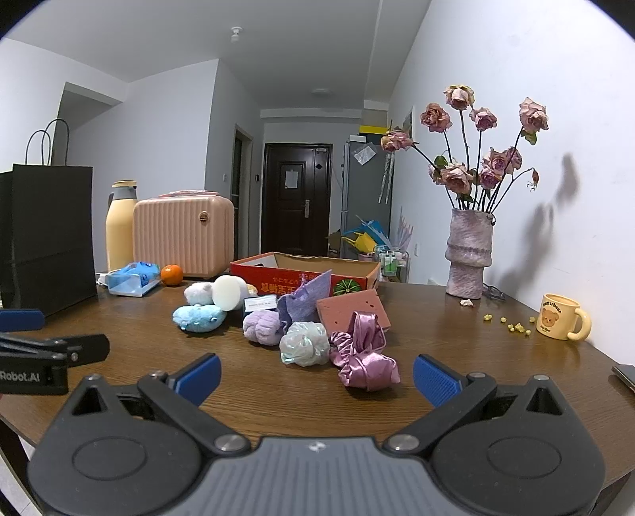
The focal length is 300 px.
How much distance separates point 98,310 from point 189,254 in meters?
0.322

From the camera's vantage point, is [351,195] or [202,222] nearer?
[202,222]

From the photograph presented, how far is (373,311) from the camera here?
1.496ft

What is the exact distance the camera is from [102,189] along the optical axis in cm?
283.3

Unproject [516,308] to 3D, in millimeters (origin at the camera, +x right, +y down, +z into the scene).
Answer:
(536, 58, 668)

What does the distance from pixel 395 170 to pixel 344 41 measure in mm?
1521

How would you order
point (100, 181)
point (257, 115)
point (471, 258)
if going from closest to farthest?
point (471, 258), point (100, 181), point (257, 115)

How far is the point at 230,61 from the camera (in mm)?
2540

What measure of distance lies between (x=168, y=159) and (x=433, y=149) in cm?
268.0

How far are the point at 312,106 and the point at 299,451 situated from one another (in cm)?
509.3

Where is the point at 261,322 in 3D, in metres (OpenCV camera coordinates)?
(-0.083, 0.051, 0.423)

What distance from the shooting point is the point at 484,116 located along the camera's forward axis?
491 mm

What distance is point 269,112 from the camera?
4.344m

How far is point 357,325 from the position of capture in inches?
13.77

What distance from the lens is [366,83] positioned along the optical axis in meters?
2.994

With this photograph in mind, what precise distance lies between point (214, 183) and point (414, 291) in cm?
297.1

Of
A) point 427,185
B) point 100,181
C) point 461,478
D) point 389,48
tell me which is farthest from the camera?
point 100,181

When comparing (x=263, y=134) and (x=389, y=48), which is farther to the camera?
(x=263, y=134)

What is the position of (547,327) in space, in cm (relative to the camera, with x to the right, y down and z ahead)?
(47.8, 8.5, 47.7)

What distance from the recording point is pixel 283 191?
495.7cm

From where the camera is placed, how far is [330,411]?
0.291 metres

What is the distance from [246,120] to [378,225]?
2580mm

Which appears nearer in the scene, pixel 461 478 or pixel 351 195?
pixel 461 478
